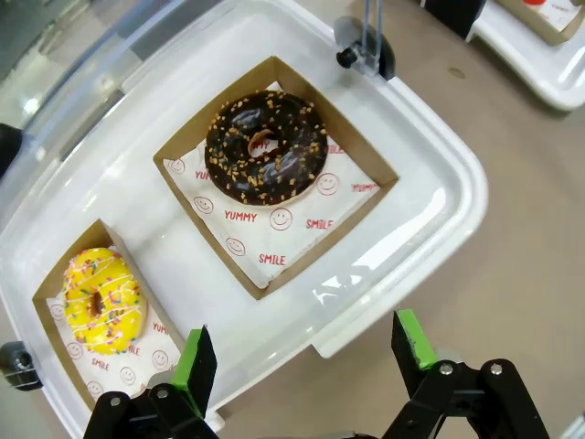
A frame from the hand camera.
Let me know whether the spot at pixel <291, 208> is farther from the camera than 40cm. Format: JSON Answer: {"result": false}
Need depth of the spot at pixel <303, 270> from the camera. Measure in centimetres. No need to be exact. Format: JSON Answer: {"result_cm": 25}
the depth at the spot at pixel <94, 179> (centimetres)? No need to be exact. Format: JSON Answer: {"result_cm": 29}
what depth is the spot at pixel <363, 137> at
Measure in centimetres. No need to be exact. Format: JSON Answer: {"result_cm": 22}
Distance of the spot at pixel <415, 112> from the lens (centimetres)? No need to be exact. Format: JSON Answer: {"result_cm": 23}
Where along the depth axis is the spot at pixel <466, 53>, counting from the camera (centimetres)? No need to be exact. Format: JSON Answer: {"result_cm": 25}
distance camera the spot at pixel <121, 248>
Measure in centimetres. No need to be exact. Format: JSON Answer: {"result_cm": 25}
